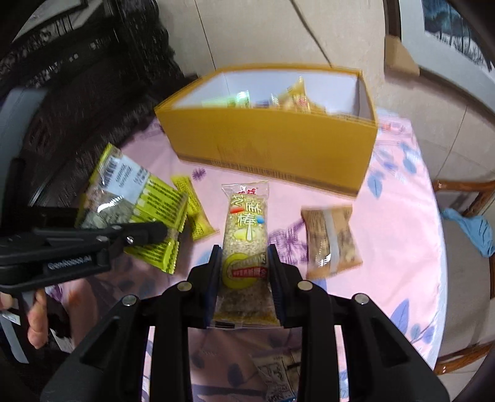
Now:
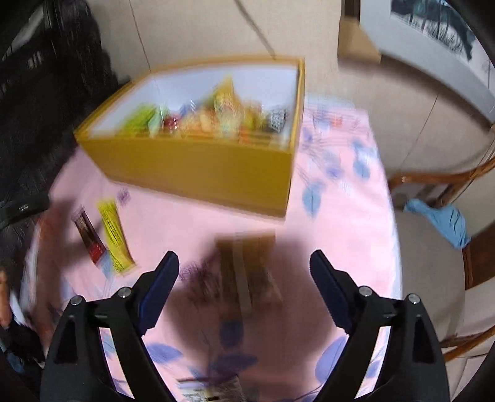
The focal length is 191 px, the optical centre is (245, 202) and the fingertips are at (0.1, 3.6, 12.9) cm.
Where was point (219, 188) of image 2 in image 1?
[300, 165]
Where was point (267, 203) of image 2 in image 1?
[343, 181]
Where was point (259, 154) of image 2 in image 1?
[346, 127]
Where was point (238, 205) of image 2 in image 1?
[316, 184]
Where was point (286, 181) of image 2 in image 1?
[367, 156]
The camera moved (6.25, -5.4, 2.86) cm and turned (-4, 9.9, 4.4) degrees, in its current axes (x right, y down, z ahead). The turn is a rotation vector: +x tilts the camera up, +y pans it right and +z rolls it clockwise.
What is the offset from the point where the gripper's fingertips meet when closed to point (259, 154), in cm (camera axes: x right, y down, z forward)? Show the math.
Same point in image 1: (346, 127)
Lens distortion: too large to triangulate
Depth: about 13.9 cm
Right of the camera = (x - centre x) * depth / focal length = (259 - 245) * 13.9 / 191 = 1.0 cm
Down from the camera = (y - centre y) * depth / focal length = (154 - 202) * 13.9 / 191 = -3.5 cm
Offset = (right, down, depth) - fingertips = (1.0, -3.5, 13.9) - (0.1, 3.6, 12.9) = (0.9, -7.1, 1.0) cm
Is that point where the fingertips would close? no
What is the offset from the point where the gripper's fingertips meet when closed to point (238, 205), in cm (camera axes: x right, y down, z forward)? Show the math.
Same point in image 1: (316, 184)
Lens distortion: too large to triangulate
Depth: about 21.9 cm
Right of the camera = (x - centre x) * depth / focal length = (238 - 245) * 21.9 / 191 = -0.8 cm
Down from the camera = (y - centre y) * depth / focal length = (205 - 202) * 21.9 / 191 = 0.3 cm
Offset = (right, down, depth) - fingertips = (-0.8, 0.3, 21.9) - (0.1, 3.6, 12.9) = (-0.9, -3.3, 9.0) cm
Is that point where the fingertips would close? no
